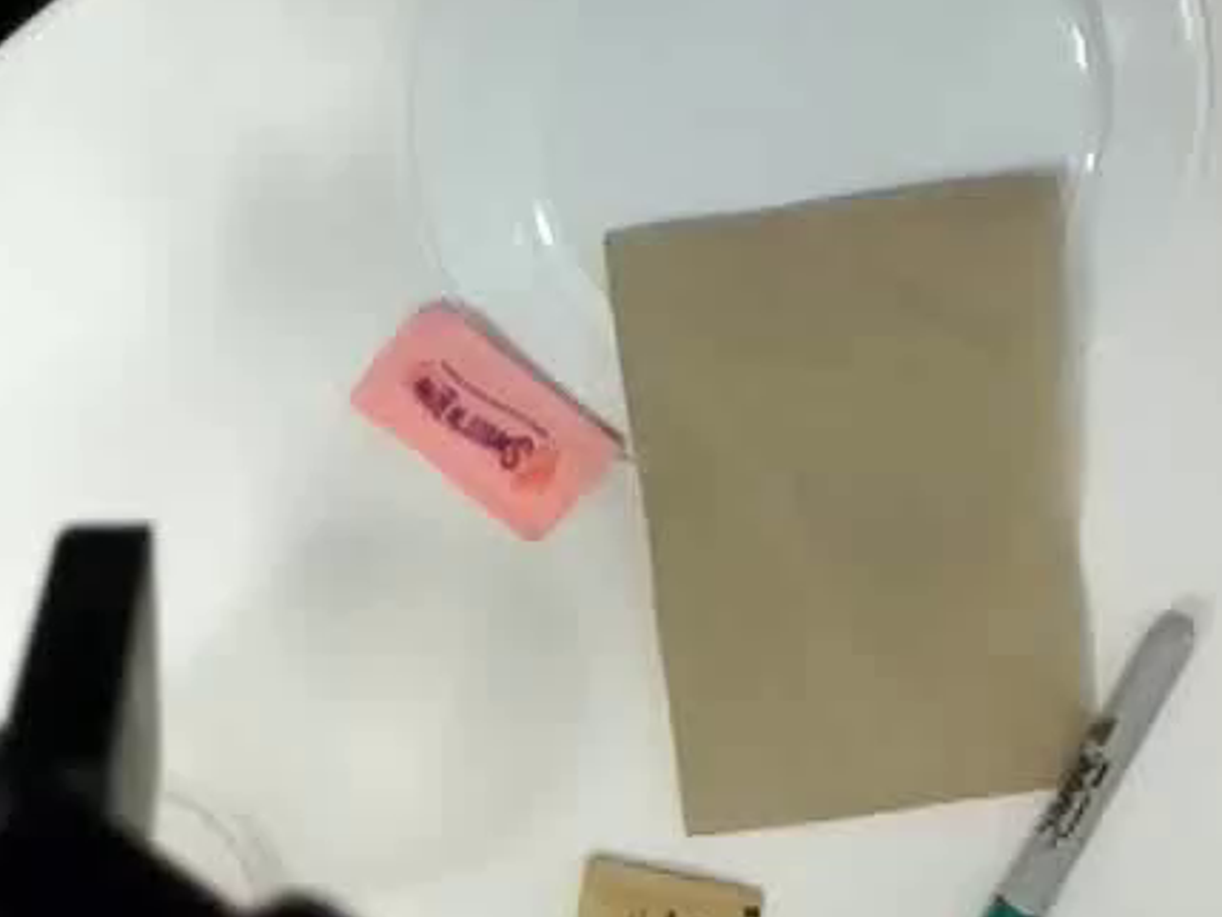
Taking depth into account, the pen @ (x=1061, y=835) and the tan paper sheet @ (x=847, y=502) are 10.5cm apart.
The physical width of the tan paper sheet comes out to 10.4cm.
